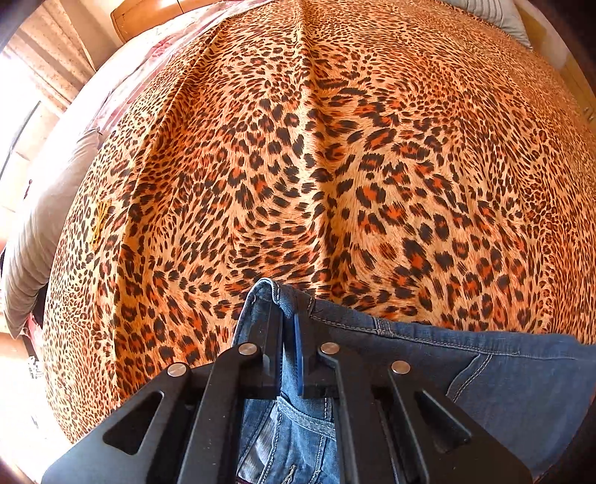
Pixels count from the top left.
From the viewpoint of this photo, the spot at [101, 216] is 0.197 metres away.
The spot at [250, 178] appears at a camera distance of 0.166 metres.
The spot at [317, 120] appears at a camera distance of 0.163 metres.
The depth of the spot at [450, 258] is 0.126 metres.
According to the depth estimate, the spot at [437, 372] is 0.103 metres from the camera.
